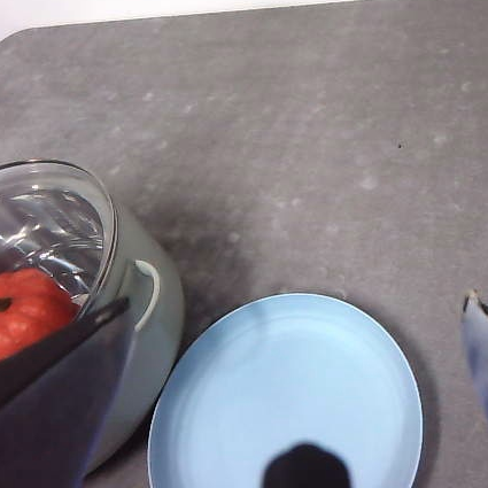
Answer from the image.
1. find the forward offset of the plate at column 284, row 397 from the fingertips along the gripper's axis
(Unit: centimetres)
The plate at column 284, row 397 is 20 centimetres ahead.
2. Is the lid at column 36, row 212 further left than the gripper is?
Yep.
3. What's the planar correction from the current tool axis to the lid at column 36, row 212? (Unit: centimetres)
In the tool frame, pointing the fingers straight at the lid at column 36, row 212 calls for a shift of 23 centimetres to the left and 9 centimetres down.
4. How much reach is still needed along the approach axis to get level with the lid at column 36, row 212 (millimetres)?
Approximately 306 millimetres.
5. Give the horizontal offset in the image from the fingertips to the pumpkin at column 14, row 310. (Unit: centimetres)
Around 21 centimetres to the left.
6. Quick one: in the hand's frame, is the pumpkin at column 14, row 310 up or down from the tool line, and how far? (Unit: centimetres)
Shift 14 centimetres down.
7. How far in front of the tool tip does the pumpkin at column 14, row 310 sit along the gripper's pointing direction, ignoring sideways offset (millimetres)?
I'd say 223 millimetres.
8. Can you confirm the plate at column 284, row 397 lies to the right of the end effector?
Nope.
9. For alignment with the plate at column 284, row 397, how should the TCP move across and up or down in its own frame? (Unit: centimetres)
Move 1 centimetre to the left and 21 centimetres down.
